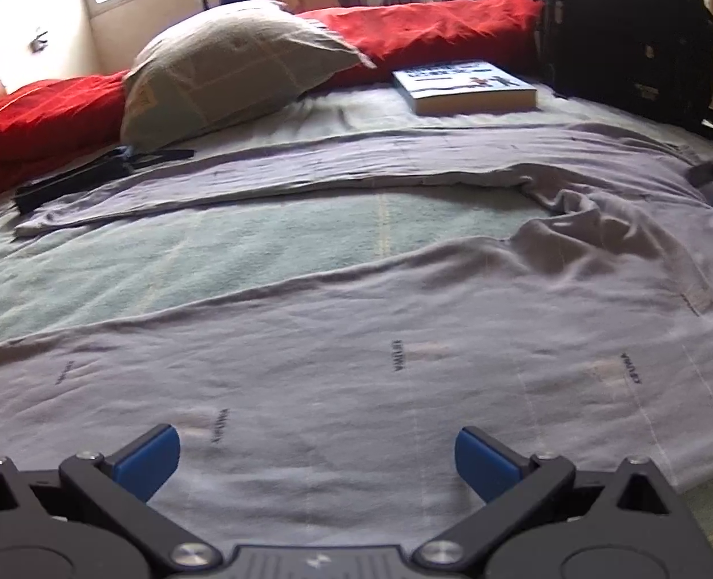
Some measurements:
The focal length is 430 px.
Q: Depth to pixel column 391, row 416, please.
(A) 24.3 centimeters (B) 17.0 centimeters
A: (B)
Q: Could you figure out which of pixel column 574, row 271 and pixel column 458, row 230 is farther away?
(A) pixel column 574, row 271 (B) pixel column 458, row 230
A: (B)
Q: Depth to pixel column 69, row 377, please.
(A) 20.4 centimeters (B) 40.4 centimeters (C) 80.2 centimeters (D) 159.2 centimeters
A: (A)
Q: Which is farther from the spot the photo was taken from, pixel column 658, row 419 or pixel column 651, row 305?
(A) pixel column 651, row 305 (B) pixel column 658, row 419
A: (A)
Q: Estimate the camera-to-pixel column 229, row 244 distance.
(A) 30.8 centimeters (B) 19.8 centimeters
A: (A)
